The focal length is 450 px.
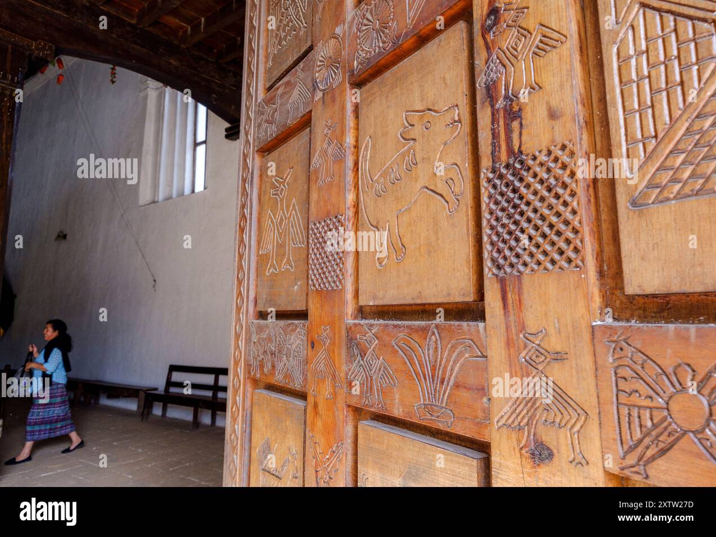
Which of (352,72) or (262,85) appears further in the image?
(262,85)

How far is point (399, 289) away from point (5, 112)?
3982mm

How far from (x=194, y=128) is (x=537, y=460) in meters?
7.87

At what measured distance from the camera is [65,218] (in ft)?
32.2

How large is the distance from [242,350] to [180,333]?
5.56m

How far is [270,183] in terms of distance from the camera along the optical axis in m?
1.77

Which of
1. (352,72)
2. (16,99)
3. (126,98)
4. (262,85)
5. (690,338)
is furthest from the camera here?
(126,98)

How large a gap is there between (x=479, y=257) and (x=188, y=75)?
488cm

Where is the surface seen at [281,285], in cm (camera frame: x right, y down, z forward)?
(-28, 6, 162)

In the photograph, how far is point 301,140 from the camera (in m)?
1.58

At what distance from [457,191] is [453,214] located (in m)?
0.05

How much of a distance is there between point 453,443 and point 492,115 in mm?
660

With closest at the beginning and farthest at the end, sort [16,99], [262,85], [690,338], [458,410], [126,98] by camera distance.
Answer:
[690,338] < [458,410] < [262,85] < [16,99] < [126,98]

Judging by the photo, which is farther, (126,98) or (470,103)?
(126,98)

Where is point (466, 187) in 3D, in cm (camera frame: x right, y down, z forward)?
(22, -16, 90)

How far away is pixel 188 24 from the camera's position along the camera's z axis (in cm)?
459

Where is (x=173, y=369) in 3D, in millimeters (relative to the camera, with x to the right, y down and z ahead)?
(-2743, 1497, 6628)

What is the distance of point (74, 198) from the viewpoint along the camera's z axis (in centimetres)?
968

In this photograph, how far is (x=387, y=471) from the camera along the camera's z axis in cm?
105

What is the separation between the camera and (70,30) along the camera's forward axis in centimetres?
391

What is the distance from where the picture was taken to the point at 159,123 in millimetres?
8043

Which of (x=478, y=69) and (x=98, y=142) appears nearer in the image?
(x=478, y=69)

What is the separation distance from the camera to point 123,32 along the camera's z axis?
4.25 m
